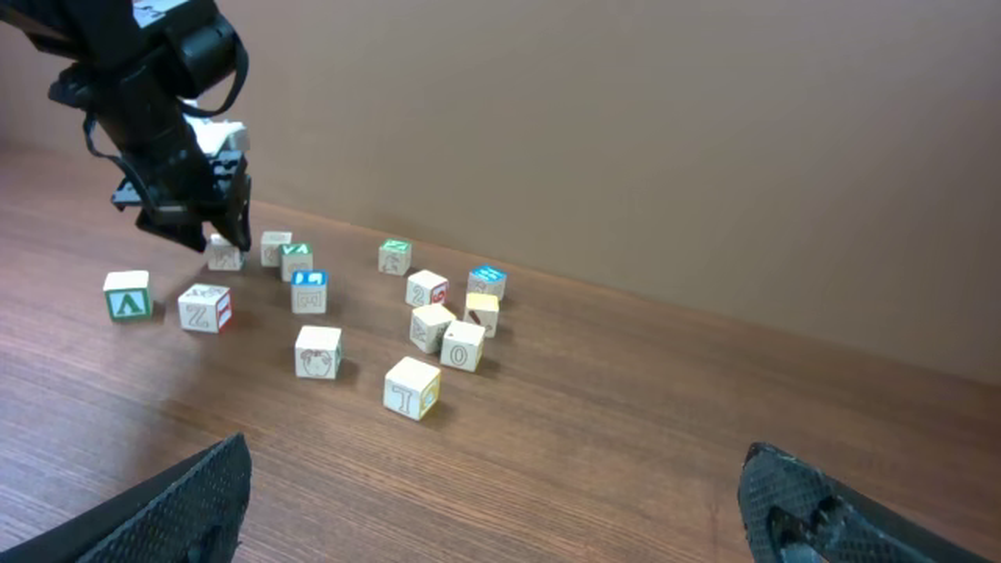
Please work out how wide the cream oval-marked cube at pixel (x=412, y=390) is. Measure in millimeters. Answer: About 40mm
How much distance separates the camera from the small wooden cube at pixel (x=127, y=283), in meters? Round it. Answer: About 0.42m
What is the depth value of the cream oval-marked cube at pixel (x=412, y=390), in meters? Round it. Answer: About 0.36m
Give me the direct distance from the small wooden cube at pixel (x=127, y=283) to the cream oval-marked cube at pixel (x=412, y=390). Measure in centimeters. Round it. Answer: About 27cm
